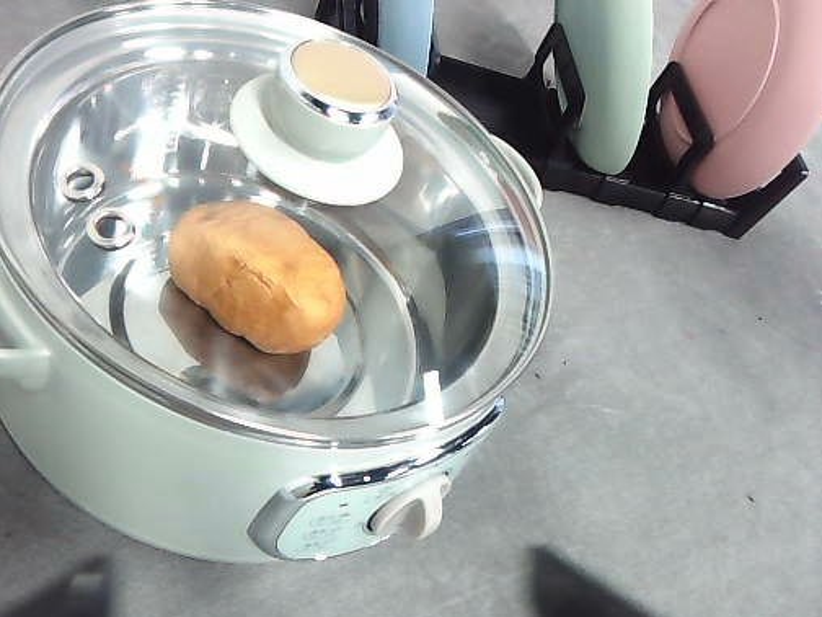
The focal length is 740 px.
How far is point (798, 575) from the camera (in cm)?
48.1
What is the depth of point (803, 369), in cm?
60.5
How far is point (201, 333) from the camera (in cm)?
38.5
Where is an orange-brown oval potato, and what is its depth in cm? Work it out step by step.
Pixel: (243, 260)
Endpoints: (188, 210), (327, 335)
Span in the image = √((327 − 188)² + (335 − 210)²) = 187 px
Physical span ≈ 9.0 cm
Depth = focal length × physical span / span in the image = 740 × 9.0 / 187 = 35.6 cm
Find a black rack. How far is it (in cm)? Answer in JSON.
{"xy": [519, 110], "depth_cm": 65.6}
